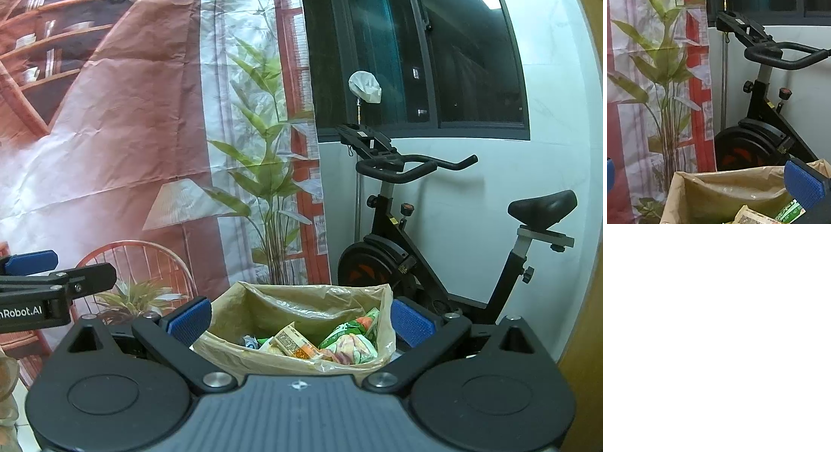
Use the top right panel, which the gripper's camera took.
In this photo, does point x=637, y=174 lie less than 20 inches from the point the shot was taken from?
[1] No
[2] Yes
[1] No
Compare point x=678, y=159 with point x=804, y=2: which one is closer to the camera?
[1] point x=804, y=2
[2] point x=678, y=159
[2] point x=678, y=159
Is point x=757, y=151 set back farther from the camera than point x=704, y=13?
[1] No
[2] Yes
[2] Yes
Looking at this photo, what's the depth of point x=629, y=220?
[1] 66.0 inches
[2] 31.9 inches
[2] 31.9 inches
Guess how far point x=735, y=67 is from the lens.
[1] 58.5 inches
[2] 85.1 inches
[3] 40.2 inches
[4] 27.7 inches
[1] 58.5 inches
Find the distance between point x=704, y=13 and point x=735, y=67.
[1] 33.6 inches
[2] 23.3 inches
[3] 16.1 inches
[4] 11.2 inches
[2] 23.3 inches
